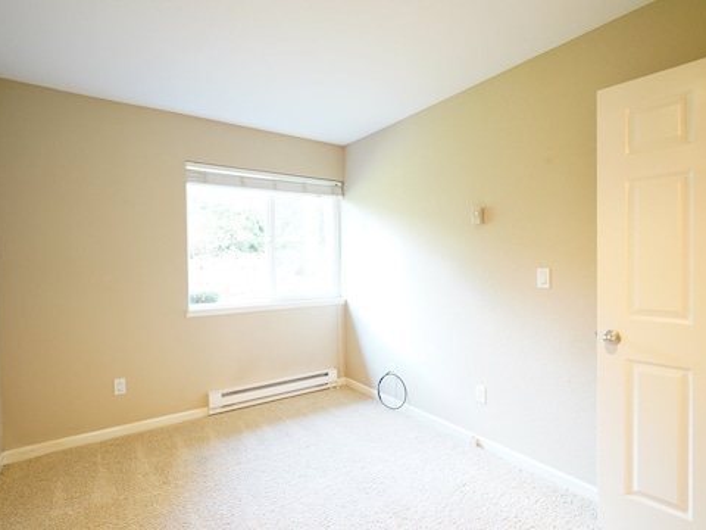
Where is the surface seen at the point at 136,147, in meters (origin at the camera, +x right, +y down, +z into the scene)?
(-1.63, -0.88, 2.80)

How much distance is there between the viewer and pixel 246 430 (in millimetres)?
2846

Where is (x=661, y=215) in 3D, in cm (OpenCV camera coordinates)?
(129, -21, 160)

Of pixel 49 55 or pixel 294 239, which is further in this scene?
pixel 294 239

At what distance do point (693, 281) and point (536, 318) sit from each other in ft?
2.70

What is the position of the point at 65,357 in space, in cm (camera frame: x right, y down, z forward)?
(-198, 63, 257)

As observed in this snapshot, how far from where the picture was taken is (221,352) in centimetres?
319

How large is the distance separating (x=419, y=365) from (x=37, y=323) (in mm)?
2731

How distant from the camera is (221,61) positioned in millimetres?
2191

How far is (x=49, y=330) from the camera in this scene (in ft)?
8.24

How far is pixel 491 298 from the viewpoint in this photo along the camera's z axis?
2496 millimetres

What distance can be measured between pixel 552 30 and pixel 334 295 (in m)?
2.78

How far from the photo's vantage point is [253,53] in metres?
2.12

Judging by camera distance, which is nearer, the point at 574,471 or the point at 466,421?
the point at 574,471

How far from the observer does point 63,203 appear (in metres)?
2.55

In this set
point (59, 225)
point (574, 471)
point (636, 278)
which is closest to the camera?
point (636, 278)

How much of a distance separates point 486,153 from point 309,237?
6.32 ft

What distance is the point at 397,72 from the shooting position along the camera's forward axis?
2.38 m

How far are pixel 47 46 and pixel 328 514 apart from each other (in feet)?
9.43

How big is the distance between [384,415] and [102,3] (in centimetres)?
313

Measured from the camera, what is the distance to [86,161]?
262 cm

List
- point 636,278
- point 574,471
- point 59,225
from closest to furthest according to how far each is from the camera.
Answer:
point 636,278
point 574,471
point 59,225
